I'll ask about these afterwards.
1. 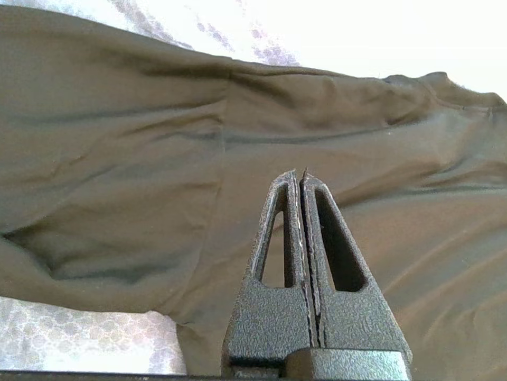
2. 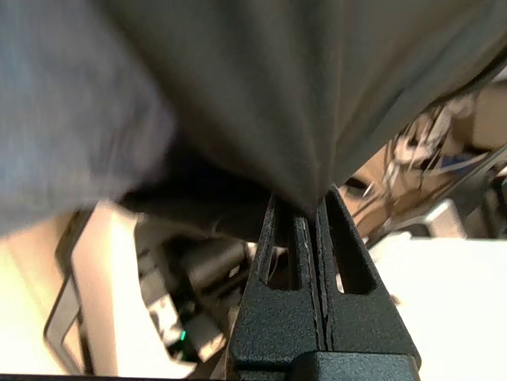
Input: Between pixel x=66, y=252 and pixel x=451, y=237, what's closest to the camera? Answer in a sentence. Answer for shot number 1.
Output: Pixel x=66, y=252 is closest.
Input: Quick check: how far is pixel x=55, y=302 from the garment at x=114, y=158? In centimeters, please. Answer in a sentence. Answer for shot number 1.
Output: I get 8.3 cm.
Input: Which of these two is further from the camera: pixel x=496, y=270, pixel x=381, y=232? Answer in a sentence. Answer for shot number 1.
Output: That's pixel x=496, y=270.
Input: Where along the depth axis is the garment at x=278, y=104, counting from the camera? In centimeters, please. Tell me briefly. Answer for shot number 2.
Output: 11.9 cm, roughly.
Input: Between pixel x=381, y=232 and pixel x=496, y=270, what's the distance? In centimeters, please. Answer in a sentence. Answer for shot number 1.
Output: They're about 15.3 cm apart.
